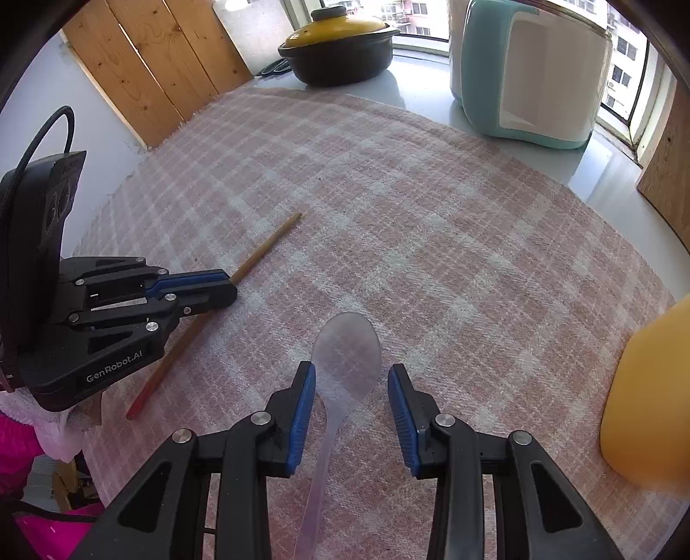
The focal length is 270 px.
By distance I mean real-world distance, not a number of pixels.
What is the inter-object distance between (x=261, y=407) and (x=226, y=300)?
0.241 feet

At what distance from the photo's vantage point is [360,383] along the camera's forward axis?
0.133 m

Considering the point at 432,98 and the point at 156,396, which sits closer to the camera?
the point at 156,396

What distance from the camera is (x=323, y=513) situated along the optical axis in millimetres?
108

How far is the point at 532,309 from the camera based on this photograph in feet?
0.412

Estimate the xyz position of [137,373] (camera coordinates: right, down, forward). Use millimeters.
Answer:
(-179, 63, 169)

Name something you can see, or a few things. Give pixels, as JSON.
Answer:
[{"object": "clear spoon", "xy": [345, 366]}]

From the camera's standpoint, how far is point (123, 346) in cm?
8.6

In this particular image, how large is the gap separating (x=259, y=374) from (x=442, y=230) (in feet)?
0.470

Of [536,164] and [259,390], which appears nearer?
[259,390]

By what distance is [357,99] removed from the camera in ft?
0.797

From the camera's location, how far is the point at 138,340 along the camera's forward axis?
93 mm

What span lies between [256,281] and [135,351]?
0.312 ft

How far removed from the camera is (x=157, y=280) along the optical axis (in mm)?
137

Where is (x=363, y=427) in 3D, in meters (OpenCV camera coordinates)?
(0.008, 0.065, 0.124)

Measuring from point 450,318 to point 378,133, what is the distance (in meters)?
0.181

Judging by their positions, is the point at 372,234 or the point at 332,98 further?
the point at 332,98

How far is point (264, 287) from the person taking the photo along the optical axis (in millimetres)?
169
